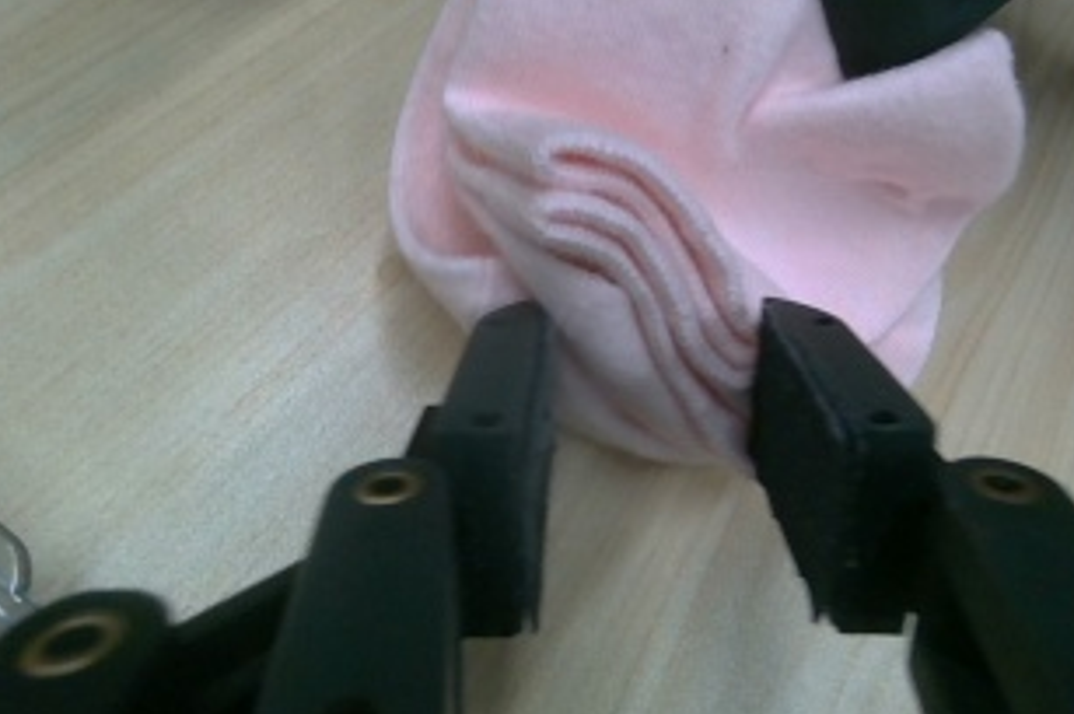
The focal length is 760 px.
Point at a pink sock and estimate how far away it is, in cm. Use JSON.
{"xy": [655, 173], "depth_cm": 8.4}
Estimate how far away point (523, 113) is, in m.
0.09
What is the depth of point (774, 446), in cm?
8.5
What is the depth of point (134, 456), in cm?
9.7
